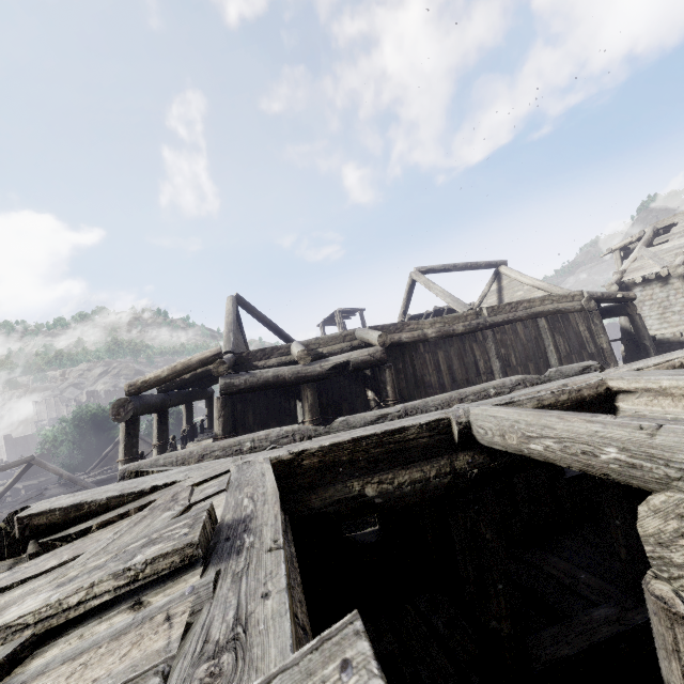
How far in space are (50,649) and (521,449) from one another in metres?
3.26

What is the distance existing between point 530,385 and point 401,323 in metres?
6.17

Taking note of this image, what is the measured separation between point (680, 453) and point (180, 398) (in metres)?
12.9

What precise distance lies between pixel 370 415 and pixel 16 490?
177ft

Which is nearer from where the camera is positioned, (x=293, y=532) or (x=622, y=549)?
(x=293, y=532)

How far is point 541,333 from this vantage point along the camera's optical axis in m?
13.1

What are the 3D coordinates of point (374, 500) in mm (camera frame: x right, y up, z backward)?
(332, -1615, -3480)

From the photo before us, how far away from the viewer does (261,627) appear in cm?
110

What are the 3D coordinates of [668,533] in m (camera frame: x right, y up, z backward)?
(1.87, -1.10, -1.96)

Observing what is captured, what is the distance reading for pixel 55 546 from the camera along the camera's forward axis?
112 inches

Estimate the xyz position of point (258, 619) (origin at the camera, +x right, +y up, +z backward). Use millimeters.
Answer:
(-278, -920, -1135)

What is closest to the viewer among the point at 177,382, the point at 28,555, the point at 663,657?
the point at 663,657

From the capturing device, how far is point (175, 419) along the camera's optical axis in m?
49.4

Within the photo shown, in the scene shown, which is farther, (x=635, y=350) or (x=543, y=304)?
(x=635, y=350)

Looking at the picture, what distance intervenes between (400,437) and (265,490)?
65.9 inches

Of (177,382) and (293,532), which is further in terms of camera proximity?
(177,382)

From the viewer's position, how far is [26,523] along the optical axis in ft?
9.43

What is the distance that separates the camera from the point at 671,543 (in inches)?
76.9

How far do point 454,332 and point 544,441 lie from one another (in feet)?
33.0

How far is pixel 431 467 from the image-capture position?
365 cm

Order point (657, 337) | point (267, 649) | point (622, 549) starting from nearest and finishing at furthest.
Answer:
point (267, 649)
point (622, 549)
point (657, 337)

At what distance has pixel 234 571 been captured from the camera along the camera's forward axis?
1470 mm

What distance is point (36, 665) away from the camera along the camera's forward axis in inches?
50.2
